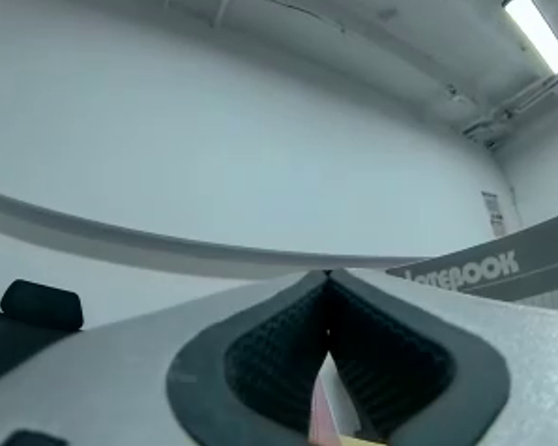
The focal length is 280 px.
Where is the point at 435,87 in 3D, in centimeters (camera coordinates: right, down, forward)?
(167.9, -138.4, 248.2)

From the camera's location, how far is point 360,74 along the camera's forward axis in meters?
2.37

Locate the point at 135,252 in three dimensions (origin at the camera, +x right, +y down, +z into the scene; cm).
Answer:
(-74.6, 17.7, 148.6)

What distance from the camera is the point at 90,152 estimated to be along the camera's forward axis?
1.34m

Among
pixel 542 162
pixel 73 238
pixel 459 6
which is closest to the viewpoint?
pixel 73 238

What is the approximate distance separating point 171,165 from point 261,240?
0.65 meters

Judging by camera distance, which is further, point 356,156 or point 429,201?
point 429,201

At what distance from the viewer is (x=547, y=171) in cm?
283.7

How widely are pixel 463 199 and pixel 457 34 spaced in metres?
1.77

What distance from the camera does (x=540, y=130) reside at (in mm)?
2860

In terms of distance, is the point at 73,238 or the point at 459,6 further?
the point at 459,6

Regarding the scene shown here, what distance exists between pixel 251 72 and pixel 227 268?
1.40 m

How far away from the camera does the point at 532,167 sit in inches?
119.00

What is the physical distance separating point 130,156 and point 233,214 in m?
0.64

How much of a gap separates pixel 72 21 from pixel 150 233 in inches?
58.75

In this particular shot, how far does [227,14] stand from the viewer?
181.3 cm

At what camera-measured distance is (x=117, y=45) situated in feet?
4.88

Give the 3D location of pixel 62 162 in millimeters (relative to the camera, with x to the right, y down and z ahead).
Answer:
(-1097, -234, 1267)

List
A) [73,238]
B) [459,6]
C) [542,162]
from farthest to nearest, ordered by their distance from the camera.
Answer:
1. [542,162]
2. [459,6]
3. [73,238]

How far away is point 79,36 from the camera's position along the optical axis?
137.7 centimetres

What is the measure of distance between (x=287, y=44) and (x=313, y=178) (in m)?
1.23

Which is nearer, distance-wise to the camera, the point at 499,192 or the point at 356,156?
the point at 356,156

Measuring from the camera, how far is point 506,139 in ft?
10.90
